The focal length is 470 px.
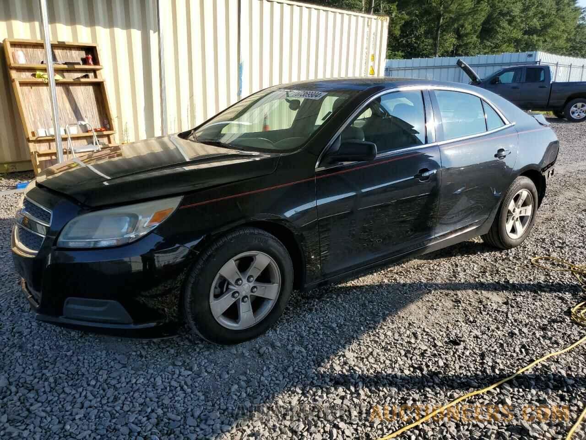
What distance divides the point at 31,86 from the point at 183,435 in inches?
234

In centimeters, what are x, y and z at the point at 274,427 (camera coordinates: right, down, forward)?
(-9, 100, 230)

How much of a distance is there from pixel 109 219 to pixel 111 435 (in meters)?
1.06

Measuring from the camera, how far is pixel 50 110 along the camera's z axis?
6691mm

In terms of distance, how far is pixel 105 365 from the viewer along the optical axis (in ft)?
8.94

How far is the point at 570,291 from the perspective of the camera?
12.5 ft

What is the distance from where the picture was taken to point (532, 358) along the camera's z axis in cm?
291

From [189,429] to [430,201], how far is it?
2363 millimetres

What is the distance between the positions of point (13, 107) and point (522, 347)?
692 cm

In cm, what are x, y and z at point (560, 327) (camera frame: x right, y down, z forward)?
(185, 74, 328)

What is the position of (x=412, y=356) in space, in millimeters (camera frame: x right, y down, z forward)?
(728, 834, 2893)

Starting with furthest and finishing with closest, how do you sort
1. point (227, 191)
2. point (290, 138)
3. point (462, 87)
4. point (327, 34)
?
point (327, 34) → point (462, 87) → point (290, 138) → point (227, 191)

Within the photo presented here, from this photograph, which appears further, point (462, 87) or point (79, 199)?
point (462, 87)

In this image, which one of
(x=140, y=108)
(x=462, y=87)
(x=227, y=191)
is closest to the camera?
(x=227, y=191)

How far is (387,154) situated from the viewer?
341 cm

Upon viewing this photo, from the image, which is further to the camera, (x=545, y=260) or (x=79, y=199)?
(x=545, y=260)

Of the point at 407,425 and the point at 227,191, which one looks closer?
the point at 407,425

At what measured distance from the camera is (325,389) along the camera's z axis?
257cm

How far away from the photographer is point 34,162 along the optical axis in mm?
6422

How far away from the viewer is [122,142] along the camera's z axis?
24.9 ft

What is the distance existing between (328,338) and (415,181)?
4.36ft

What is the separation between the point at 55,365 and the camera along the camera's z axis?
2.71m

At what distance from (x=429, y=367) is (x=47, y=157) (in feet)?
19.4
